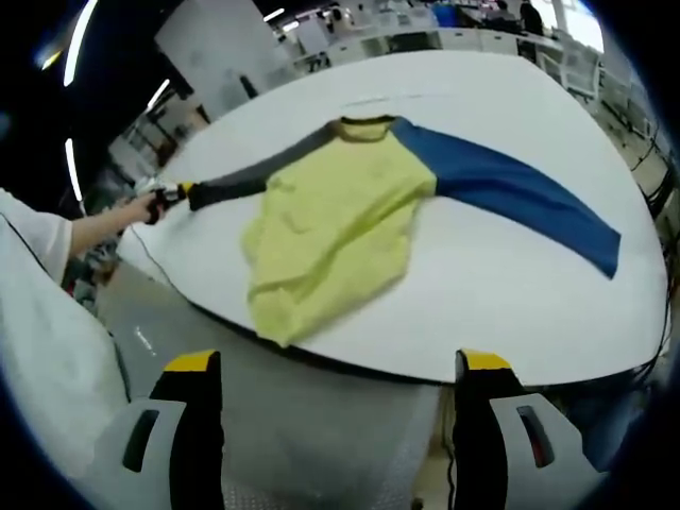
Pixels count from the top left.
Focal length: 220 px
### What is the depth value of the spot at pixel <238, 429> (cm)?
20.5

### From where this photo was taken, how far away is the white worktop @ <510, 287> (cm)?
18.3

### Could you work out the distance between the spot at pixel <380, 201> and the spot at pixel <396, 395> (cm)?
22.0

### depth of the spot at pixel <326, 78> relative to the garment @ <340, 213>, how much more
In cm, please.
45.7

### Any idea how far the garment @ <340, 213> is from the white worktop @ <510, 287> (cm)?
23.5

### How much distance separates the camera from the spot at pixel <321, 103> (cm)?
59.0

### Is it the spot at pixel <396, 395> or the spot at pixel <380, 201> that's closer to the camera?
spot at pixel <396, 395>

